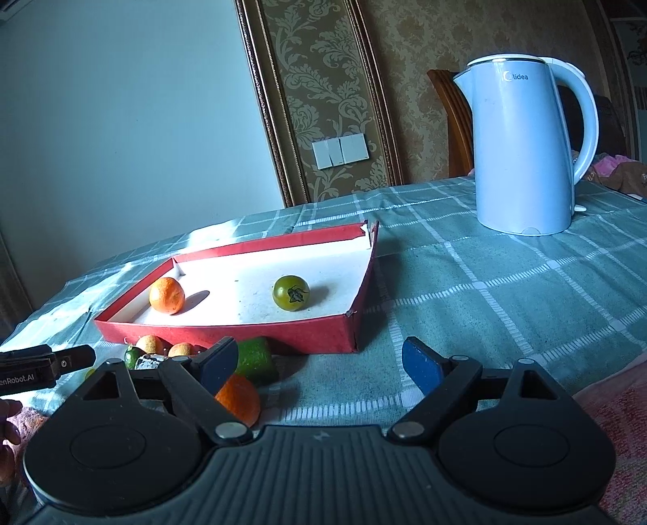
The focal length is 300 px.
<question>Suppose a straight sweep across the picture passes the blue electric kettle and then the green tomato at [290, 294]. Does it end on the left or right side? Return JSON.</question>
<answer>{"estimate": "left"}</answer>
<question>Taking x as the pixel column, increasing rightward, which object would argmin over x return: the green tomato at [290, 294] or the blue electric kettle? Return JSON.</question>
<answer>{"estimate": "the green tomato"}</answer>
